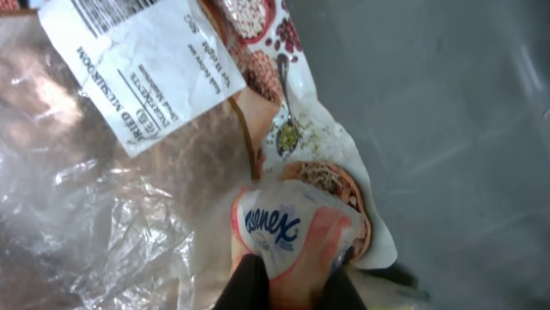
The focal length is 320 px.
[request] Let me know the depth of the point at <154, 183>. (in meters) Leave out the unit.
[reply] 0.094
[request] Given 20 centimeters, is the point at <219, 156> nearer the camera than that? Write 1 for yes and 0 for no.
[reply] 1
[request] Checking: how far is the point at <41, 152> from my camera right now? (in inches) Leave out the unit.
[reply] 3.8
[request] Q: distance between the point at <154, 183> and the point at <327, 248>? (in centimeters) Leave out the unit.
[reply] 5.3
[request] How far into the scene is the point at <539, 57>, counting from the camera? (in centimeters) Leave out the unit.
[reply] 11.5
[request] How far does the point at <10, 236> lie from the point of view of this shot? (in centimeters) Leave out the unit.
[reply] 10.1
